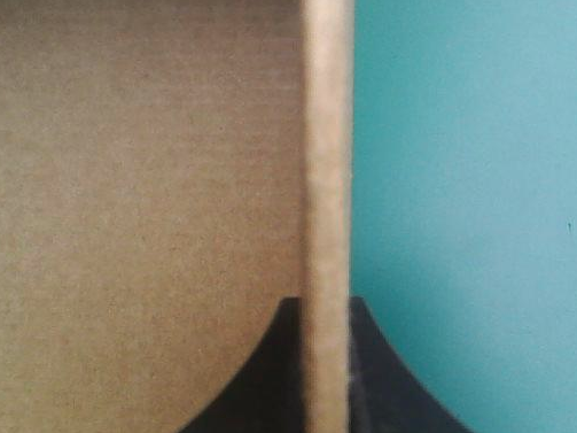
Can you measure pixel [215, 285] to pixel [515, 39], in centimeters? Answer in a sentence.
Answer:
The direct distance between pixel [215, 285] and pixel [515, 39] works out to 29.2 cm.
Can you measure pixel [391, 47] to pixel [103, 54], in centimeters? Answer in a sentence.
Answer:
The direct distance between pixel [391, 47] and pixel [103, 54] works out to 27.0 cm.
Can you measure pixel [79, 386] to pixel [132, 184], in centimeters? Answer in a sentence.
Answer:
The direct distance between pixel [79, 386] and pixel [132, 184] works out to 6.1 cm.
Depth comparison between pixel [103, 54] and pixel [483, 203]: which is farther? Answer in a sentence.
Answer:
Ranking pixel [103, 54] and pixel [483, 203] by depth, the farther comes out as pixel [483, 203].
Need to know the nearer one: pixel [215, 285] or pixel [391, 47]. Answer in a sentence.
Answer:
Comparing pixel [215, 285] with pixel [391, 47], the nearer to the camera is pixel [215, 285].
